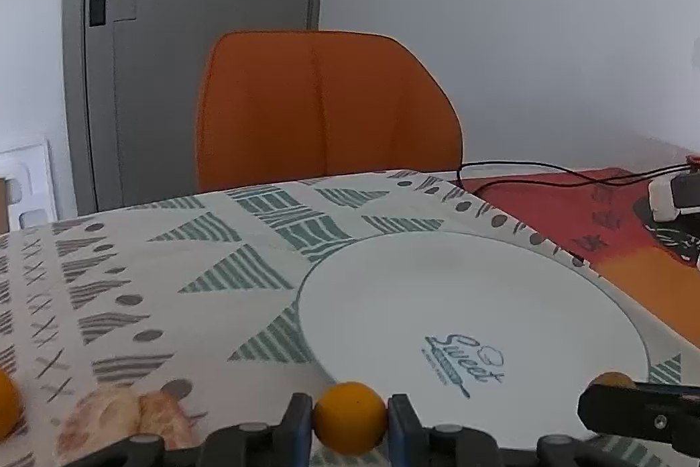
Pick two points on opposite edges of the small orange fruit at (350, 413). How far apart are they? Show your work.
Real size: about 2.1 cm
Endpoints: (350, 382), (350, 455)
Size in the image = 455 - 382 = 73 px
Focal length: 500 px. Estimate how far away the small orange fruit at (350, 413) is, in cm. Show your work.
Distance from the camera = focal length * real size / size in the image = 500 * 2.1 / 73 = 14.4 cm
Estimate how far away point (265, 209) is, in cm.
46.4
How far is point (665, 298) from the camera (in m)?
0.402
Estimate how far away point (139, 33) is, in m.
1.312
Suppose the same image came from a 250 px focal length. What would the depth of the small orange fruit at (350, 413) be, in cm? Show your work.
Distance from the camera = focal length * real size / size in the image = 250 * 2.1 / 73 = 7.2 cm
